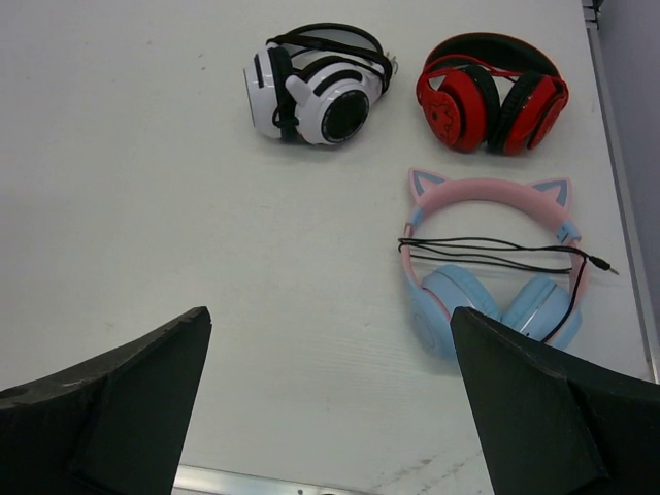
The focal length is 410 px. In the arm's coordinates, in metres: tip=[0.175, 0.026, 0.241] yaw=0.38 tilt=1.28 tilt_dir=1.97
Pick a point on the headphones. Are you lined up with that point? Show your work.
Headphones: pixel (485, 194)
Spot straight below the gripper: (352, 390)
Offset right in the picture ~ 0.152 m
Offset up in the picture ~ 0.201 m
Picture right, in the arm's axes = (cos(yaw), sin(yaw)) = (cos(0.38), sin(0.38)) = (0.929, 0.371)
Picture up, in the arm's axes = (-sin(yaw), cos(yaw)) = (-0.371, 0.929)
Move = offset right * picture right + offset up * picture up = 0.152 * (0.929, 0.371) + 0.201 * (-0.371, 0.929) = (0.067, 0.243) m
Goal = tip + move = (0.175, 0.026) + (0.067, 0.243) = (0.242, 0.269) m
Length of the move = sqrt(0.067**2 + 0.243**2) = 0.252 m
Lined up (within 0.02 m)? 0.252 >= 0.02, so no
